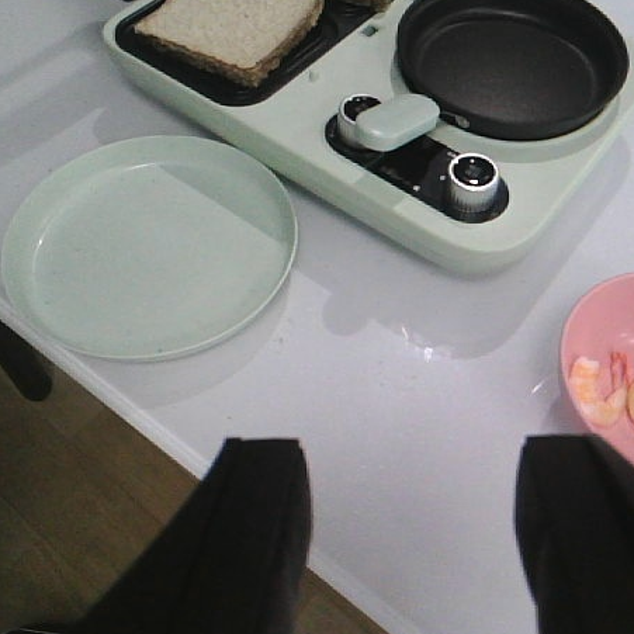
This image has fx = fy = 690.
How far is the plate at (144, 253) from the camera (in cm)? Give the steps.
True size ≈ 18.2 cm
Opposite edges: (3, 248), (295, 248)
Size in pixels = 295 - 3 = 292 px
Depth = focal length · true size / size in pixels = 690 · 18.2 / 292 = 43.0 cm
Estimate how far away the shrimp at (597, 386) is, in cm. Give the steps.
True size ≈ 3.6 cm
Opposite edges: (597, 361), (597, 423)
Size in pixels = 423 - 361 = 62 px
Depth = focal length · true size / size in pixels = 690 · 3.6 / 62 = 40.1 cm
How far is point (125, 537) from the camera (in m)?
1.114
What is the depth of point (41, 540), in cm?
110.4
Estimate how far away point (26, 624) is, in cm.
103.7
